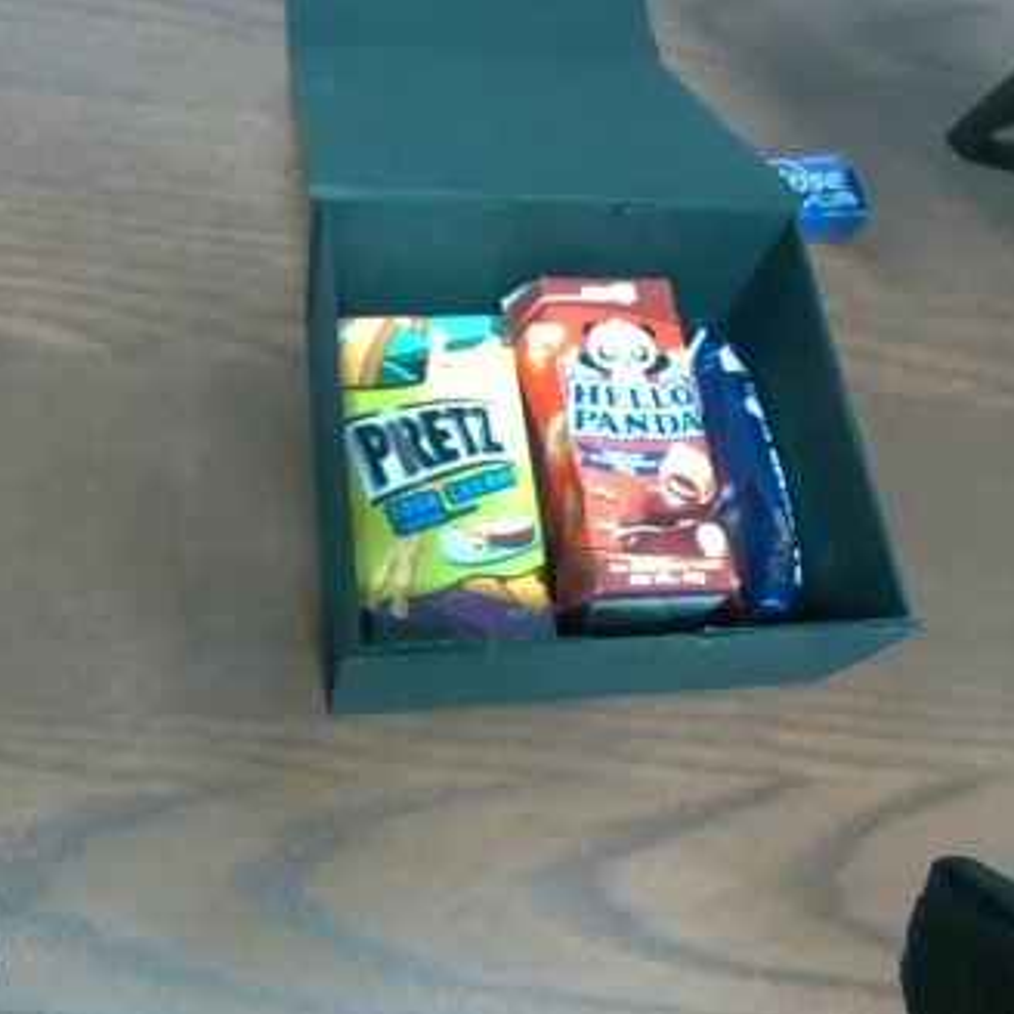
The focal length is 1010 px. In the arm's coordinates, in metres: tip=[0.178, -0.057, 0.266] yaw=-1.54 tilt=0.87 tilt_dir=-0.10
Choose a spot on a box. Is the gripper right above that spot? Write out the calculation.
Box: at (517, 149)
Where the gripper would land: (304, 963)
Error right in the image ≈ 0.065 m
Error up in the image ≈ 0.315 m
Image right, in the arm's axes = (cos(yaw), sin(yaw)) = (cos(-1.54), sin(-1.54)) = (0.031, -1.000)
Image up, in the arm's axes = (-sin(yaw), cos(yaw)) = (1.000, 0.031)
Move = error right × image right + error up × image up = 0.065 × (0.031, -1.000) + 0.315 × (1.000, 0.031) = (0.317, -0.055) m
New position = tip + move = (0.178, -0.057) + (0.317, -0.055) = (0.495, -0.112) m
Distance to move = √(0.317² + (-0.055)²) = 0.322 m
Lined up (within 0.02 m)? 0.322 ≥ 0.02, so no
